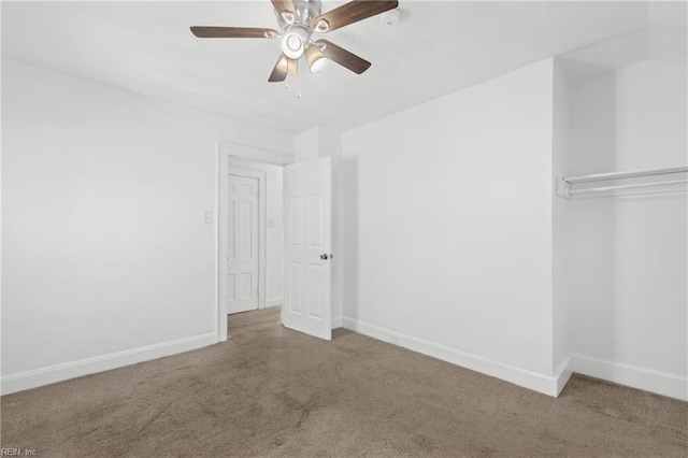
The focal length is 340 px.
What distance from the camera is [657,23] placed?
2.14 m

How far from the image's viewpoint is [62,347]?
2.82 metres

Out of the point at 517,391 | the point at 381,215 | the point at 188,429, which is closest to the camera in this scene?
the point at 188,429

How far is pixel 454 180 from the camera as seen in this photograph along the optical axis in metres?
3.21

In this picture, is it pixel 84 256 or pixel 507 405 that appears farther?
pixel 84 256

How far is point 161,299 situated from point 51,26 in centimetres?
235

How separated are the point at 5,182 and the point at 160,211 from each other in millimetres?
1111

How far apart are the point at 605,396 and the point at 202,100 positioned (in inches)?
169

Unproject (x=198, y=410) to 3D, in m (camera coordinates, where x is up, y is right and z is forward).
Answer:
(-1.25, -1.01, 2.32)

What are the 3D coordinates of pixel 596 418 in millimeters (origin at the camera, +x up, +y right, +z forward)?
(-1249, 1659, 2213)

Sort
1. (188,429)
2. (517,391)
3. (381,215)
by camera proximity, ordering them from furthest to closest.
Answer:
(381,215) > (517,391) > (188,429)

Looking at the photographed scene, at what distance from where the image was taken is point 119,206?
3.13 meters

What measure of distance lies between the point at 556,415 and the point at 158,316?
11.4 feet

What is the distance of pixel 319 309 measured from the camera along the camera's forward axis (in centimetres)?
392

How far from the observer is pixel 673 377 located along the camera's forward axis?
8.14ft

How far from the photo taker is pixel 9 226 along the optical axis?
260 centimetres

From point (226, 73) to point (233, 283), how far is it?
328 cm

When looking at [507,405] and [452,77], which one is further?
[452,77]

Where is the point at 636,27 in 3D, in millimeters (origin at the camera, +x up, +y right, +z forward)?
(1297, 1885, 2164)

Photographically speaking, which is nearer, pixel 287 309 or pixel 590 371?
pixel 590 371

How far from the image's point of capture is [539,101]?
104 inches

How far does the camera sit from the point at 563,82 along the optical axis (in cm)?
281

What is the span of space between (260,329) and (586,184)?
3.81m
